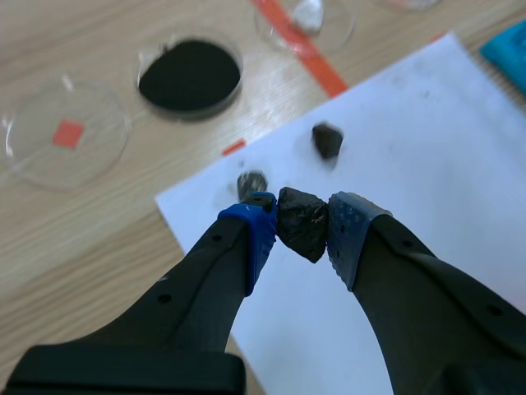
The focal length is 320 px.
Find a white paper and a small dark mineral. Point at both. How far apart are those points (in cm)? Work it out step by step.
White paper: pixel (433, 150), depth ≈ 25.5 cm
Small dark mineral: pixel (302, 213), depth ≈ 14.0 cm
Offset across the image ≈ 12.6 cm
Depth offset = 25.5 − 14.0 = 11.5 cm
Straight-line distance = √(offset across the image² + depth offset²) = √(12.6² + 11.5²) = 17.1 cm
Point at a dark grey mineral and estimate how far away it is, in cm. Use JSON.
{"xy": [252, 181], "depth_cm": 21.6}
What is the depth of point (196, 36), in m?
0.278
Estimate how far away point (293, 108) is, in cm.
26.1
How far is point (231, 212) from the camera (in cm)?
12.1
